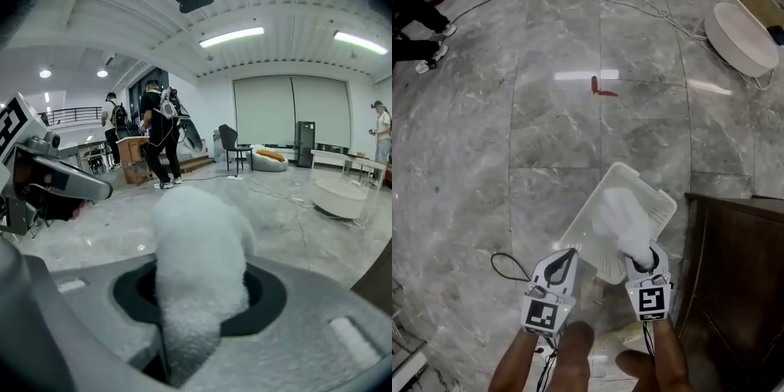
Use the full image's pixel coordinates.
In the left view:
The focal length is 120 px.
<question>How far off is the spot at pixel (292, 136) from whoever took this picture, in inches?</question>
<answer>about 100.1in</answer>
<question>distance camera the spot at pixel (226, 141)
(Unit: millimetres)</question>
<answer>about 1845mm</answer>
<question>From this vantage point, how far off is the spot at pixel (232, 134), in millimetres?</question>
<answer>about 1618mm</answer>
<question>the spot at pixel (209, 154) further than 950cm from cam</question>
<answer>no</answer>
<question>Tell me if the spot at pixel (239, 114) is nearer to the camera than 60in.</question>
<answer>no</answer>
